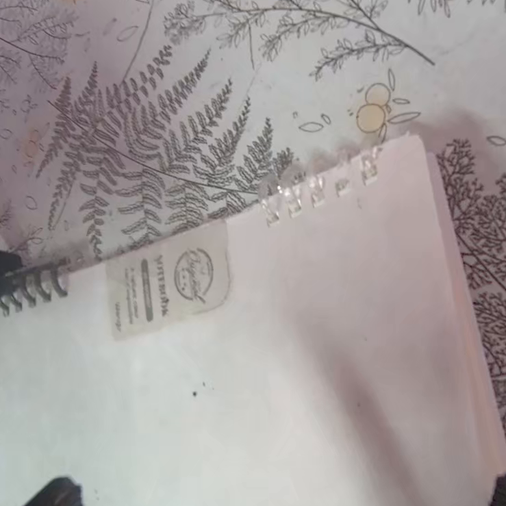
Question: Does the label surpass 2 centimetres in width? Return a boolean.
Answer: True

